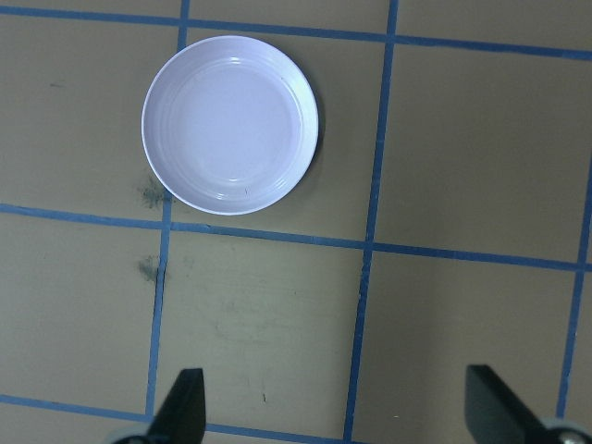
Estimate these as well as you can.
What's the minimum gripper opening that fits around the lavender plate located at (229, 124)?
20.0 cm.
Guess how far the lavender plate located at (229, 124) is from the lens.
49.9 cm.
